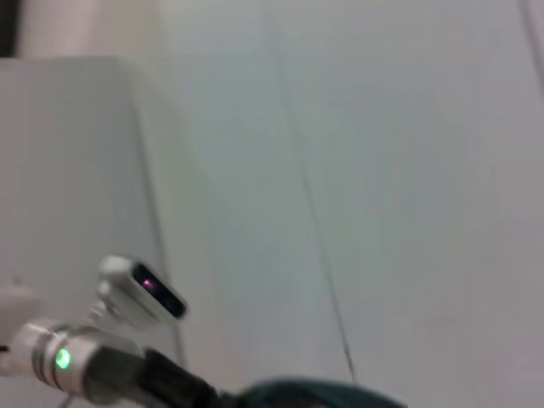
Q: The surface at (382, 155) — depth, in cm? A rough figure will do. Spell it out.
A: fifty-nine centimetres
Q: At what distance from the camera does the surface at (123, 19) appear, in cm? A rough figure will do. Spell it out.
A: one hundred thirty centimetres
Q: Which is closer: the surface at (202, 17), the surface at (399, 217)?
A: the surface at (399, 217)
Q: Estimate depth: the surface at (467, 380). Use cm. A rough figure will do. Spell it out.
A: fifty-five centimetres
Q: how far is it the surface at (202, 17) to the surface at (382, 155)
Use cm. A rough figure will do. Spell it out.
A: fifty centimetres
